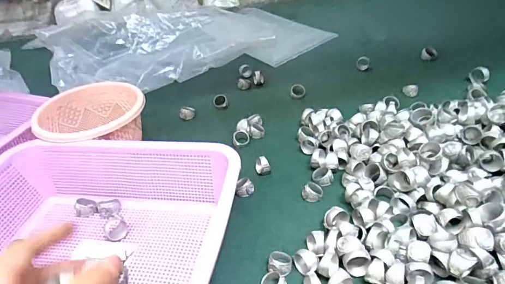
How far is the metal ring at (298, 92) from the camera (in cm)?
64.1
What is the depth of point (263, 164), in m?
0.472
